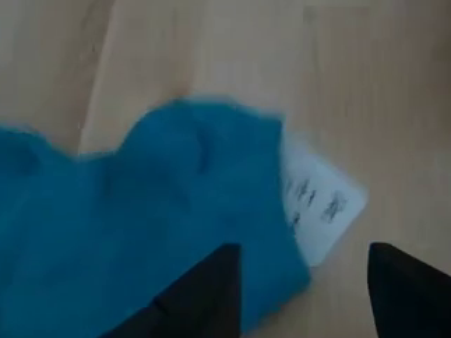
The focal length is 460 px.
For a grab at the centre of this view, which way would the grab be too far relative to the small white size tag at (x=324, y=199), left or right?

left

After a vertical flip of this frame, where would the cloth at (x=83, y=229) appear: left or right?

left

